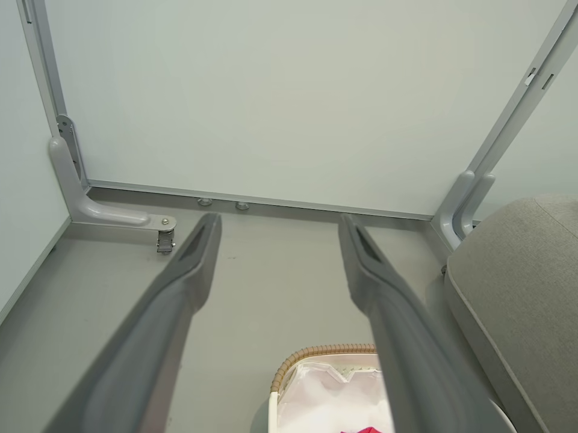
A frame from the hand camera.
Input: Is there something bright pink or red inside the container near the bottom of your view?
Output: Yes, there is.
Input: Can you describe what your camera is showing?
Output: Two grey gripper fingers reach over a grey floor enclosed by white panels, with a white-lined basket at the bottom and a grey upholstered piece on the right.
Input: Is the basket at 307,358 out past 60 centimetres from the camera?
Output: No
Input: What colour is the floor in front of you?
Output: The floor is grey.
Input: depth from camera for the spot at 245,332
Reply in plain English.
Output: The depth is 52.1 centimetres.
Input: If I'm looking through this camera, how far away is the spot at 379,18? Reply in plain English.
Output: Looks like 53.6 centimetres.
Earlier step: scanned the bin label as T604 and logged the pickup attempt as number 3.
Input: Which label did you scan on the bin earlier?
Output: The bin label I scanned was T604.
